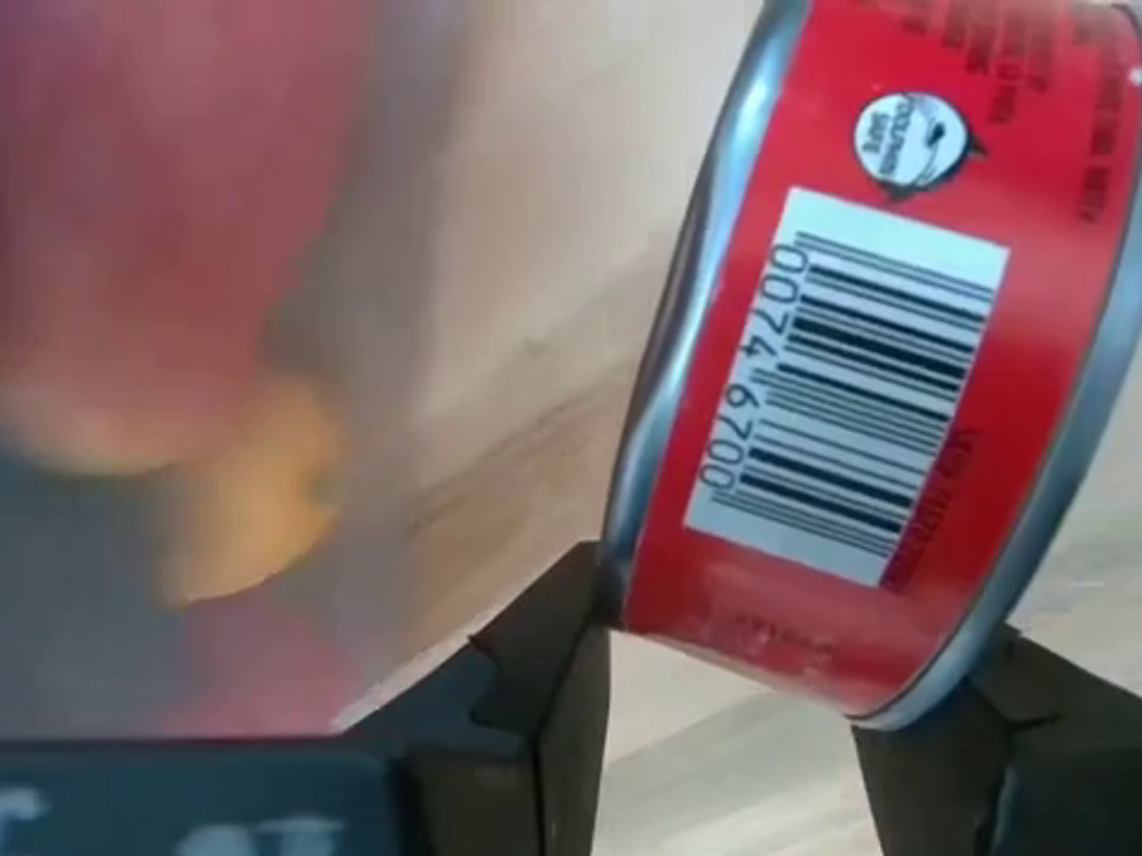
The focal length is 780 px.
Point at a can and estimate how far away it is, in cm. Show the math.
Pixel: (900, 322)
Edge pixels: (673, 268), (1114, 400)
Size in pixels = √((1114 − 673)² + (400 − 268)²) = 460 px
Real size ≈ 3.5 cm
Distance = focal length × real size ÷ size in pixels = 780 × 3.5 ÷ 460 = 5.9 cm
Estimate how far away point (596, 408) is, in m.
0.161
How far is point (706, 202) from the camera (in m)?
0.060
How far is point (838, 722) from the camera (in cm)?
15.6
